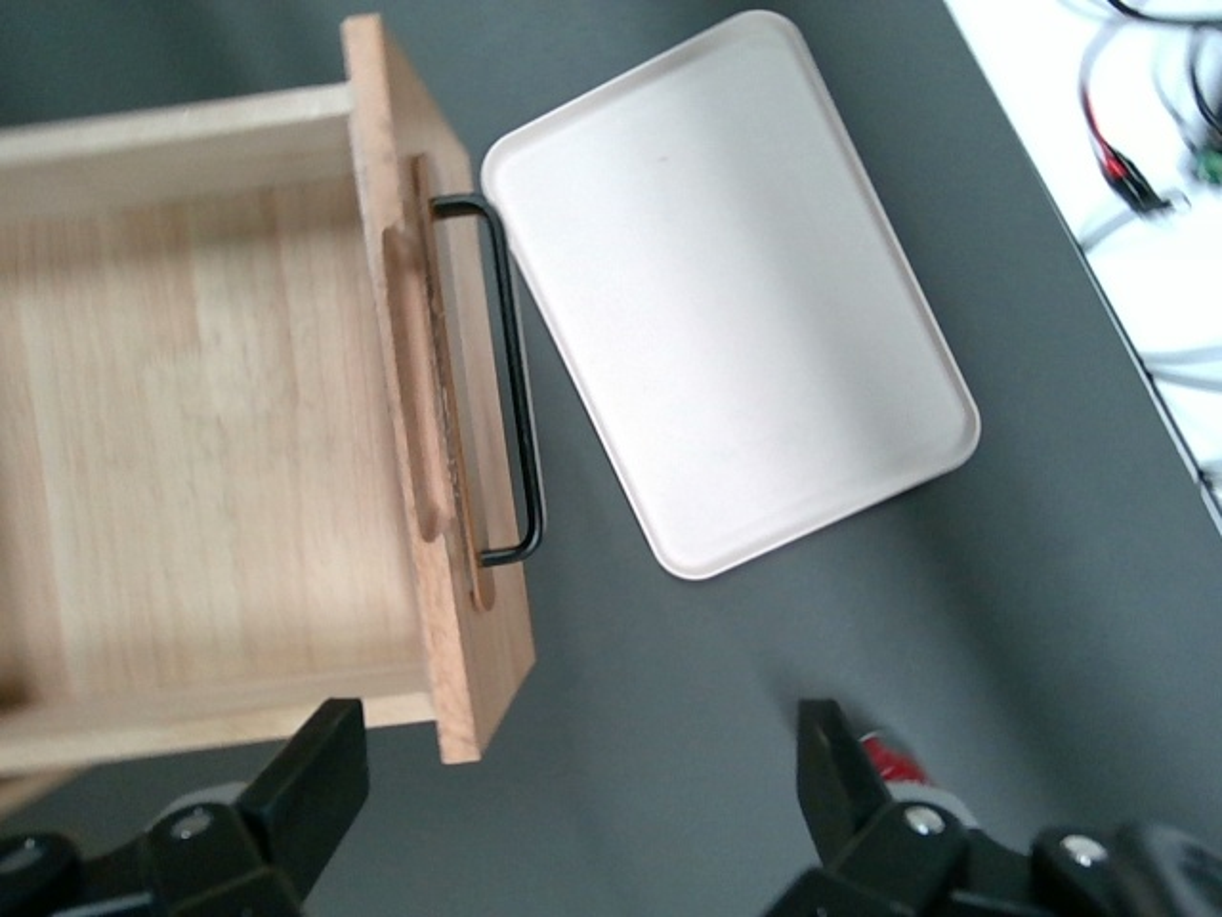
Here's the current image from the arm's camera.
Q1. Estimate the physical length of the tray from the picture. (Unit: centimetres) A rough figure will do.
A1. around 40 cm

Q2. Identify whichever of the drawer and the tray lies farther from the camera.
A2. the tray

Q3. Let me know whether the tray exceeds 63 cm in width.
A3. no

